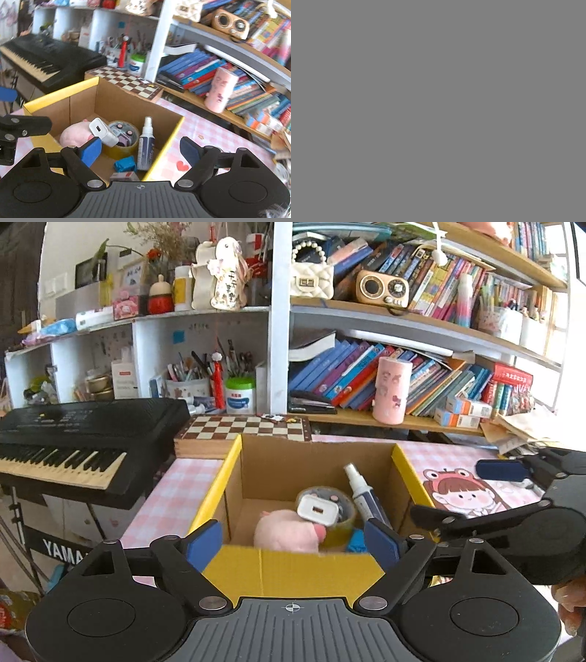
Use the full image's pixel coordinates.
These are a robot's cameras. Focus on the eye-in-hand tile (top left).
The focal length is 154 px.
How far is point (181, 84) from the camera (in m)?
0.627
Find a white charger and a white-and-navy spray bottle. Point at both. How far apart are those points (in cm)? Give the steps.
White charger: at (102, 131), depth ≈ 26.0 cm
White-and-navy spray bottle: at (145, 147), depth ≈ 29.7 cm
Difference in the image plane ≈ 8.5 cm
Depth difference = 29.7 - 26.0 = 3.7 cm
Straight-line distance = √(difference in the image plane² + depth difference²) = √(8.5² + 3.7²) = 9.3 cm
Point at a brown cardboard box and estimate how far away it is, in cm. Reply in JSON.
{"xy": [123, 107], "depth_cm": 37.1}
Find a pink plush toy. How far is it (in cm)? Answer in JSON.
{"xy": [74, 135], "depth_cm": 24.8}
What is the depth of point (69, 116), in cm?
34.0
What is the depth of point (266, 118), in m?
0.465
